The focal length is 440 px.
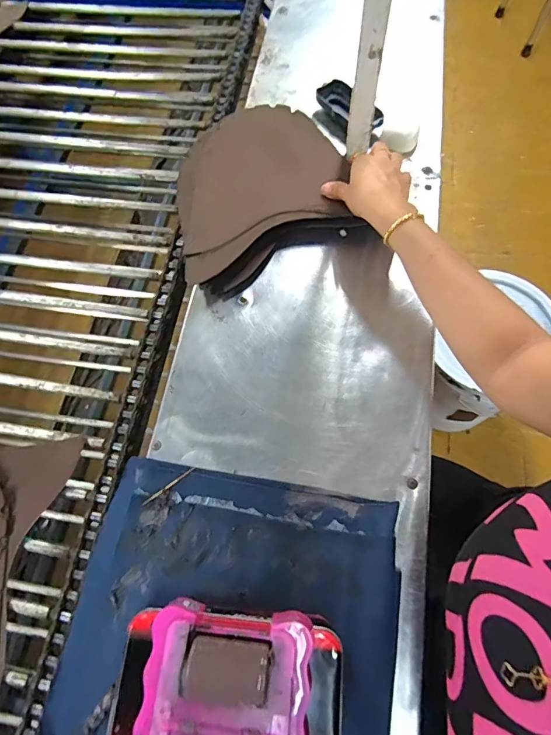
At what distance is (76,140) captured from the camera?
0.70m

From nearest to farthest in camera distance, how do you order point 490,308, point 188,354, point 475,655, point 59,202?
point 475,655 → point 490,308 → point 188,354 → point 59,202

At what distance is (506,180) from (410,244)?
1.36 metres

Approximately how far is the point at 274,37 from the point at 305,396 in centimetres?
63.8

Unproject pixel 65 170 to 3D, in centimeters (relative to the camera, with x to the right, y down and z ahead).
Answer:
(-32.3, -30.3, 67.5)

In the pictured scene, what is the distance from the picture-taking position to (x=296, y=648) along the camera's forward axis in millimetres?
288

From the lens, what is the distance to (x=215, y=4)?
809 mm

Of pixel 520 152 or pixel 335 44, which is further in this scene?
pixel 520 152

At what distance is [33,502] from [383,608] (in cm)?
37.5

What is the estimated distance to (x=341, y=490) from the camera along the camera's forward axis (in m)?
0.45

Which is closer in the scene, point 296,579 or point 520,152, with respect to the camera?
point 296,579

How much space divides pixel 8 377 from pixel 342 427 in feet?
1.34

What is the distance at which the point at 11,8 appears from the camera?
2.701 feet

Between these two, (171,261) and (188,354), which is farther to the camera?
(171,261)

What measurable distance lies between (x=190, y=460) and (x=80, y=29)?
34.15 inches

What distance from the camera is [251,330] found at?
20.66 inches

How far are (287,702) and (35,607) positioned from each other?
0.30 meters

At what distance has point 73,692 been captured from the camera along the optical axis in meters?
0.39

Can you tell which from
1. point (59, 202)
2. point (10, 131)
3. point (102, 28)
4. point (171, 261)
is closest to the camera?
point (171, 261)

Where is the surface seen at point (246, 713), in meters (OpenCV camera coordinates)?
(-0.018, 0.214, 0.270)

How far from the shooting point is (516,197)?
1483 mm

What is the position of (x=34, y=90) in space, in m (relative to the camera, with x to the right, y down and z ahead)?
(-0.411, -0.471, 0.745)

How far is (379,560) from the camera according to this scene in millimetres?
407
